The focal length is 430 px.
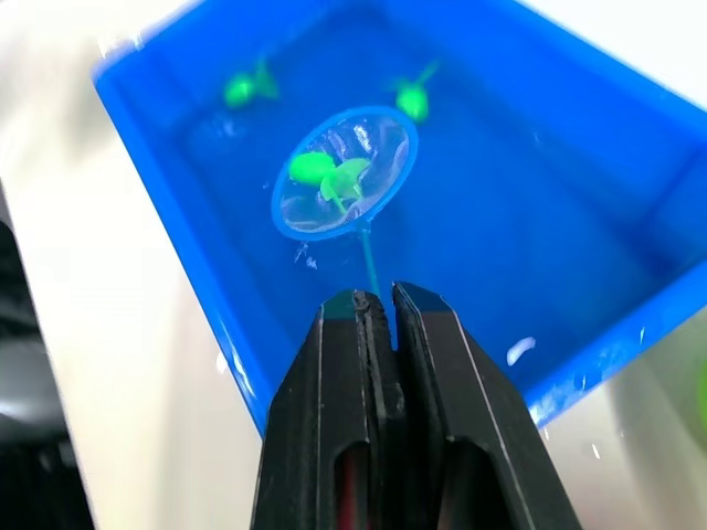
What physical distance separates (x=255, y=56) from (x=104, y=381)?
0.221 m

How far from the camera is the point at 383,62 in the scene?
9.94 inches

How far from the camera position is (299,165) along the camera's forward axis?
210 millimetres

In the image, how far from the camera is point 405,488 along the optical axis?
63 mm

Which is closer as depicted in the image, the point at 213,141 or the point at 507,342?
the point at 507,342

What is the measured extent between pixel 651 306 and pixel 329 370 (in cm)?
11.4

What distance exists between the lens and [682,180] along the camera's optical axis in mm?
158

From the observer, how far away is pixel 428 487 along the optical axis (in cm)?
6.1

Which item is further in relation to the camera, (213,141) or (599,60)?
(213,141)

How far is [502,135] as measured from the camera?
0.216 metres

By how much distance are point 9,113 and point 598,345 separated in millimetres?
511

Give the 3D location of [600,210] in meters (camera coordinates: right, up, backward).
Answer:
(0.107, 0.022, -0.187)

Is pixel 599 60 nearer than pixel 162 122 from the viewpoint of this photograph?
Yes

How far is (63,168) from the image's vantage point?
0.338 m

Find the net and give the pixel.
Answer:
(345, 176)

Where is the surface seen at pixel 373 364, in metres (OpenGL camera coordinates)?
(0.003, -0.016, -0.068)

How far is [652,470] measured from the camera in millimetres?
154
